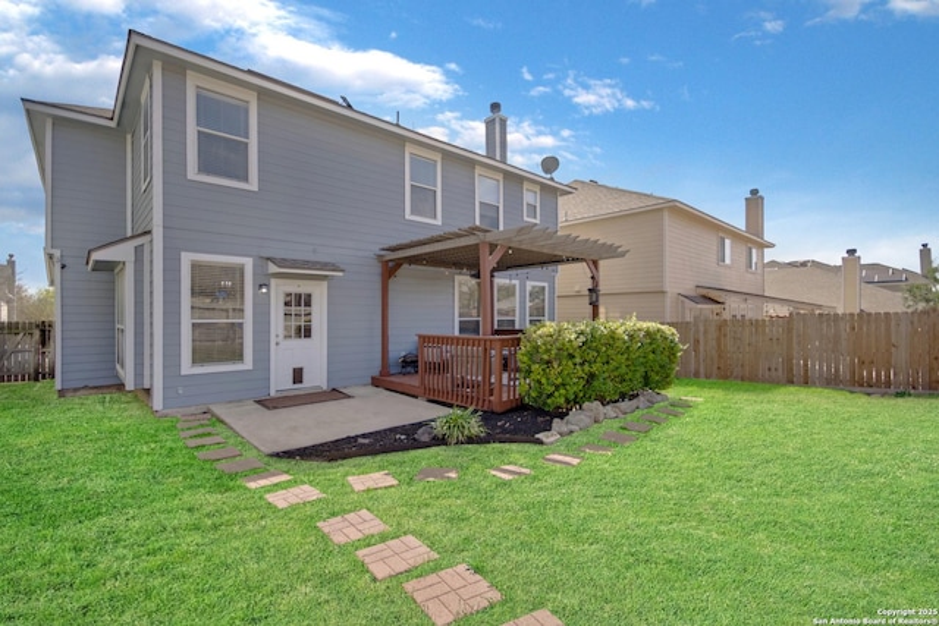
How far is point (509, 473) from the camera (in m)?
4.023
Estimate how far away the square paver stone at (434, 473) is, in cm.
397.3
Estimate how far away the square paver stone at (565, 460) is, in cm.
438.7
